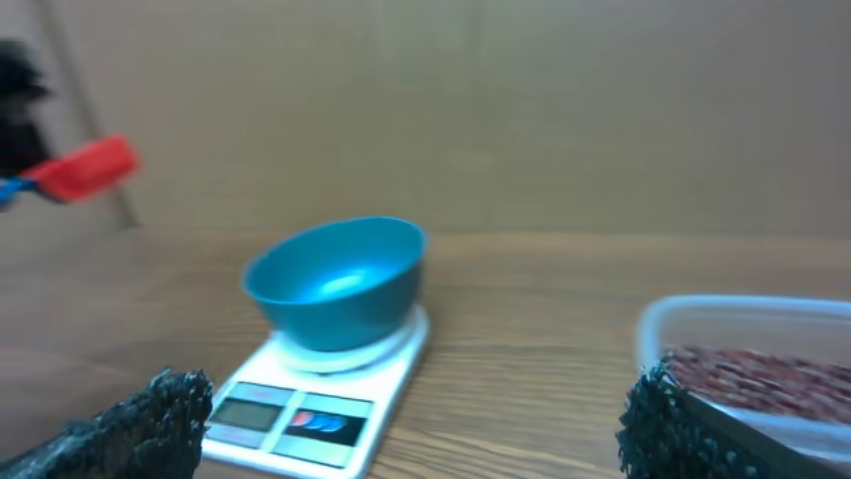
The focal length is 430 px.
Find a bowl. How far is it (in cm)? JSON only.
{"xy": [333, 284], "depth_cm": 46.7}
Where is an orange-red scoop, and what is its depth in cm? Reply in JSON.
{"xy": [87, 172], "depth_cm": 30.0}
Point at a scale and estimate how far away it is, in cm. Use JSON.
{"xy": [306, 401], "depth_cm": 34.5}
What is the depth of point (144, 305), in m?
0.599
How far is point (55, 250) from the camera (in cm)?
86.5
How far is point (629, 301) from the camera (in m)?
0.435
